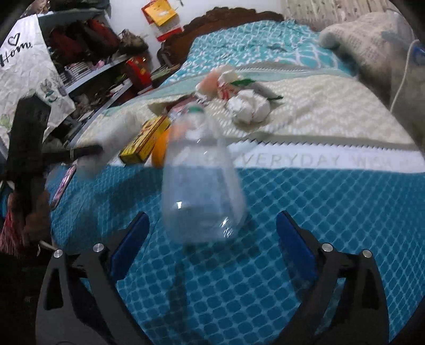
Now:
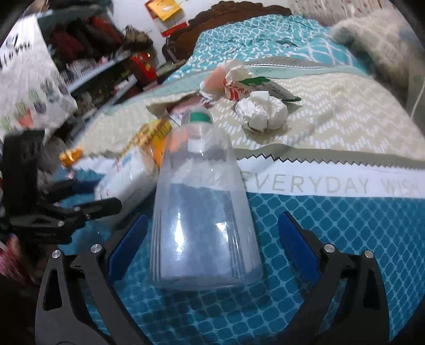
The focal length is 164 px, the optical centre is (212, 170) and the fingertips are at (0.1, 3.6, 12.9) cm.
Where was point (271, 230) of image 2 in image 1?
[256, 193]
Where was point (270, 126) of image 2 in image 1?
[254, 119]
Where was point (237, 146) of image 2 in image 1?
[227, 135]
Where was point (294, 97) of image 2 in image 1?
[277, 96]
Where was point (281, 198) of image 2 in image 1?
[263, 171]
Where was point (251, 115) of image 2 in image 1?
[238, 109]
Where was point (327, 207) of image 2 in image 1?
[302, 176]
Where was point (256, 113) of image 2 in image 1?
[243, 108]
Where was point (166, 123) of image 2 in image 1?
[166, 119]
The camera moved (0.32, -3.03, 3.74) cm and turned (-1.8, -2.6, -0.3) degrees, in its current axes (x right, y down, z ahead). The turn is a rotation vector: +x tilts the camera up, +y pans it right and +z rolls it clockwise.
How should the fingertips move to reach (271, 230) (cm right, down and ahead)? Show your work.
Same point in image 1: (256, 193)
Lens distortion: too large to triangulate
Estimated depth ≈ 12.0 cm
Right of the camera ≈ 4.8 cm
Down from the camera ≈ 4.8 cm
Offset = (right, down, depth) − fingertips = (4.8, 4.8, 12.0) − (0.1, 3.6, 12.9) = (4.7, 1.2, -0.9) cm
Would closing now pinch that exact spot? maybe
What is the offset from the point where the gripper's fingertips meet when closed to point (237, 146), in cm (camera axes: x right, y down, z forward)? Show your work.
Same point in image 1: (227, 135)
Lens distortion: small
Without the rotation = (227, 135) rotated by (1.8, 2.6, 0.3) degrees = (235, 129)
Shift in y = 129 − 146 = -17 px
Pixels from centre = 129 − 170 = -41 px
Depth = (focal length × move down − pixels from centre × move ahead) ÷ shift = (164 × (-3.03) − (-41) × 3.74) ÷ (-17) = (-496.92 − (-153.34)) ÷ (-17) = -343.58 ÷ (-17) = 20.2 cm
Right of the camera = (x − centre x) × depth ÷ focal length = (237 − 212) × 20.2 ÷ 164 = 3.1 cm
Down from the camera = (y − centre y) × depth ÷ focal length = (146 − 170) × 20.2 ÷ 164 = -3.0 cm
Offset = (right, down, depth) − fingertips = (3.1, -3.0, 20.2) − (0.1, 3.6, 12.9) = (3.0, -6.6, 7.3) cm
Would closing now pinch that exact spot? no
